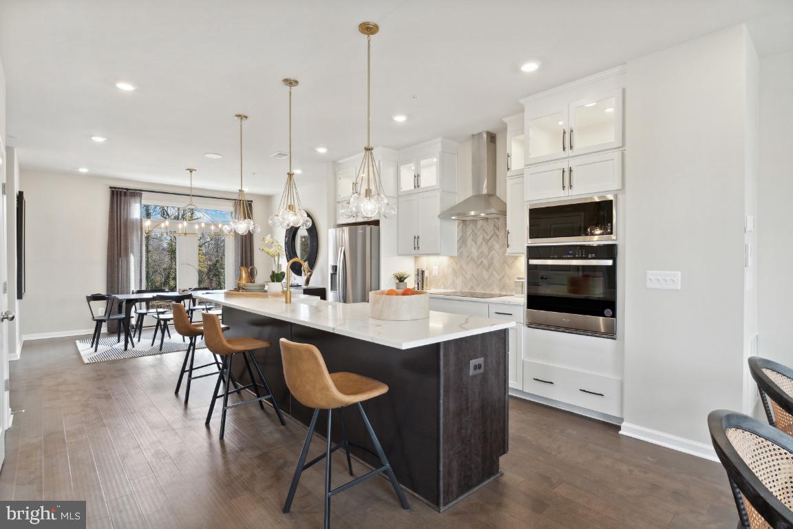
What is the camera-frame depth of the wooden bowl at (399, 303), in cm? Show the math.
Opposite edges: (369, 305), (429, 305)
True size parallel to the image plane ≈ 36.5 cm
Size in the image = 429 - 369 = 60 px
Focal length ≈ 410 px
Depth = focal length × true size / size in the image = 410 × 36.5 / 60 = 249.4 cm
